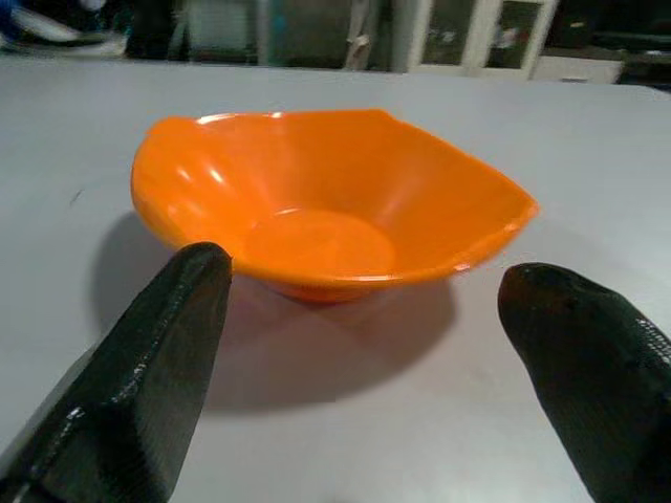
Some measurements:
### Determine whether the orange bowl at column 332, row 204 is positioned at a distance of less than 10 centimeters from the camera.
no

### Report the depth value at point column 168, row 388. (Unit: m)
0.065 meters

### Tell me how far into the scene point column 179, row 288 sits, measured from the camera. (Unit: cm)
7.4 centimeters

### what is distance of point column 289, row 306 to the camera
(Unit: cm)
19.6 centimeters

